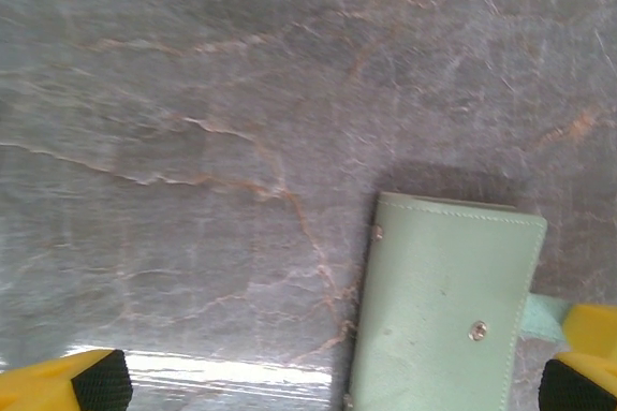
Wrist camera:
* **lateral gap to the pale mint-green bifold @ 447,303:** Right by 4.6 cm
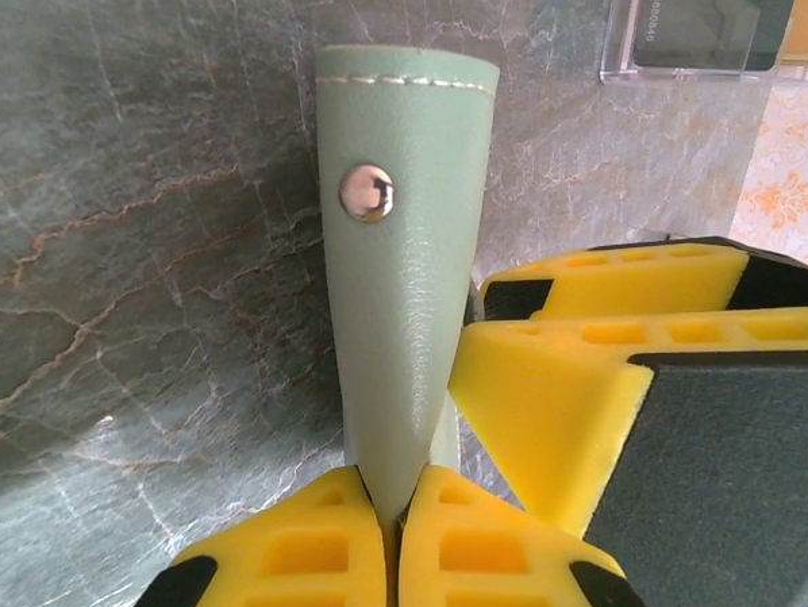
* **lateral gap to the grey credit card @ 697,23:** Right by 11.5 cm
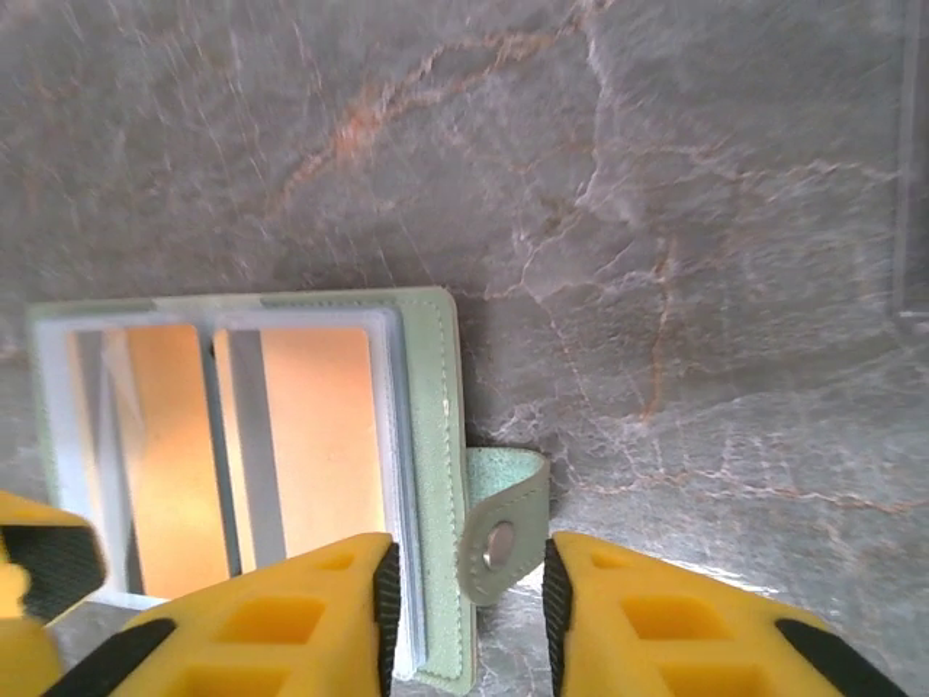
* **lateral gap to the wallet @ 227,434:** Left by 7.1 cm
